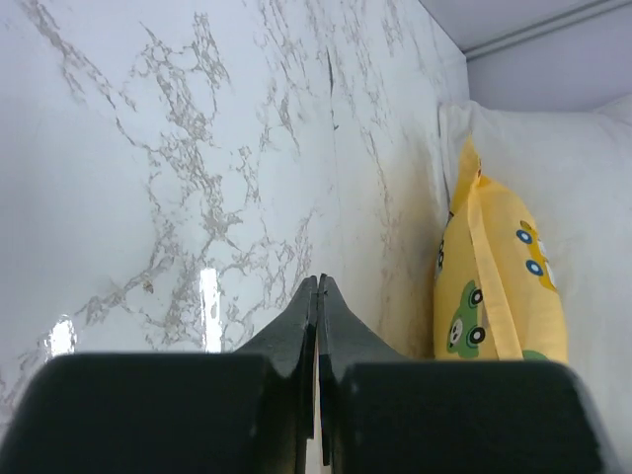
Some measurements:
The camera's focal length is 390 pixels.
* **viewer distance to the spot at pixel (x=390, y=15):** 52.5 centimetres.
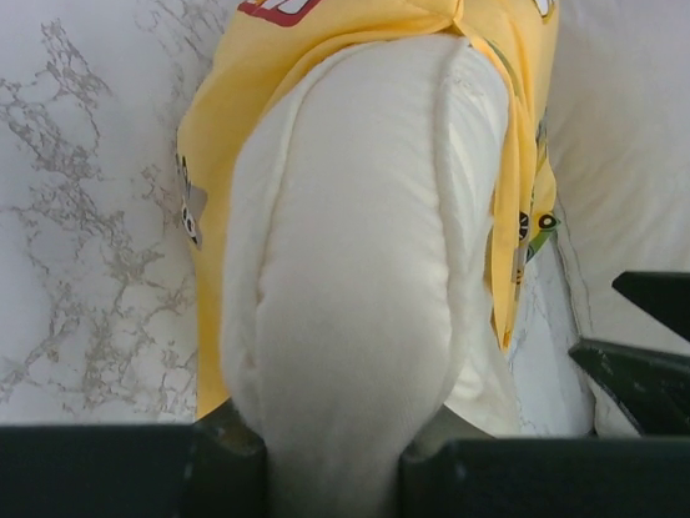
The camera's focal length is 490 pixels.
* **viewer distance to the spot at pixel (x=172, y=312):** 30.6 centimetres.
